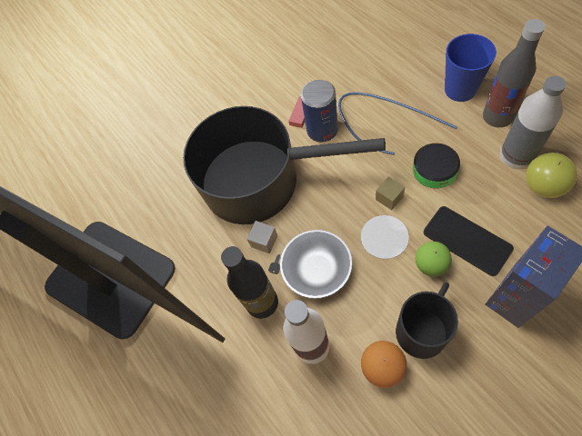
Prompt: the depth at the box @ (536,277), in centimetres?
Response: 66.2 cm

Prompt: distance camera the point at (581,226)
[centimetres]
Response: 86.0 cm

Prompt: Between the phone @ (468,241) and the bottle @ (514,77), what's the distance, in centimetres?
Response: 29.5 cm

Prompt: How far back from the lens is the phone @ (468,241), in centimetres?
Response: 86.6 cm

